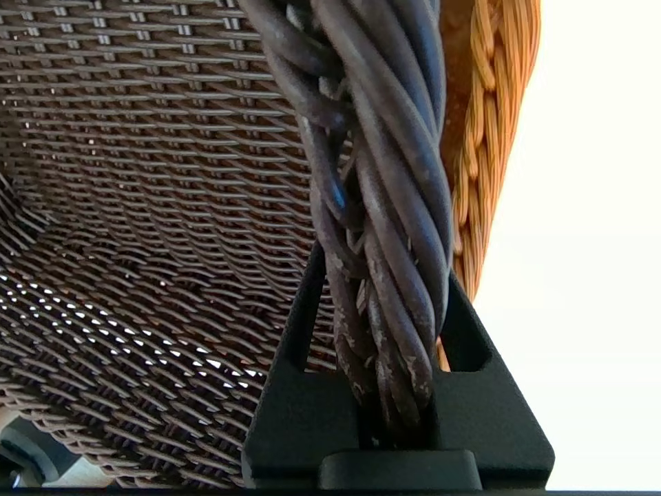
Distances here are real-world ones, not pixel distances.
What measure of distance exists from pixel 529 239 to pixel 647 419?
0.154 meters

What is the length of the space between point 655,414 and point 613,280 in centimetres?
10.6

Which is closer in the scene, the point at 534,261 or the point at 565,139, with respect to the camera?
the point at 565,139

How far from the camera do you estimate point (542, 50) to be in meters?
0.236

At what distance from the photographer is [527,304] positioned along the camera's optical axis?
299 millimetres

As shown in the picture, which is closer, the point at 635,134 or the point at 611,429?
the point at 635,134

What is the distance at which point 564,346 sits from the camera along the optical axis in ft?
0.990

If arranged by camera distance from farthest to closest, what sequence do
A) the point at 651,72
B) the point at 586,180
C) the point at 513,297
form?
the point at 513,297
the point at 586,180
the point at 651,72

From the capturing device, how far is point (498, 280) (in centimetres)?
30.0

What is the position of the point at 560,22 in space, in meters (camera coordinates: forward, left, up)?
(0.229, -0.118, 0.116)

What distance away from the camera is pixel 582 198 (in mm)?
260

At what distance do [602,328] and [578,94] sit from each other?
149mm

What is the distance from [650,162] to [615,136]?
0.92 inches

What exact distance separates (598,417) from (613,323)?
8.0 cm

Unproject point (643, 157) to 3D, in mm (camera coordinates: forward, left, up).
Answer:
(239, -169, 49)

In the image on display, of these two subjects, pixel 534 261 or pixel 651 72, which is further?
pixel 534 261

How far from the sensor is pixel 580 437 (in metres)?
0.326

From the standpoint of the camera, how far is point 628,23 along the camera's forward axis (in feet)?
0.718

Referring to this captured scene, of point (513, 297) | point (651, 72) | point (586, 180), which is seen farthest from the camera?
point (513, 297)

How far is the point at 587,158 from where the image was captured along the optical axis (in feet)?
0.820

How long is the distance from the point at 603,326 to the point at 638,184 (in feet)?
0.312

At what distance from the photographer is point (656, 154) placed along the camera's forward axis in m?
0.237

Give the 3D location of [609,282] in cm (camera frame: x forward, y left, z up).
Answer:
(27.3, -17.2, -2.1)
